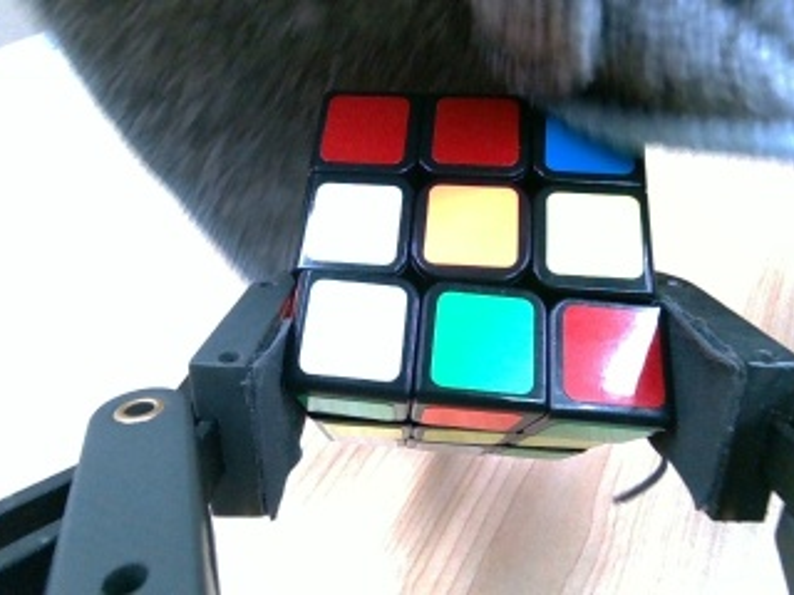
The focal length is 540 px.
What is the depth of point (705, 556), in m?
0.147
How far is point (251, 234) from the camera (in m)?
0.145
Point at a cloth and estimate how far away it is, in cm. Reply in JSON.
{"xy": [792, 80], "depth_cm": 8.1}
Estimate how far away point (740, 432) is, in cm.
7.1
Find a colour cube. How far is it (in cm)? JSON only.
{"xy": [480, 340], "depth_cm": 8.4}
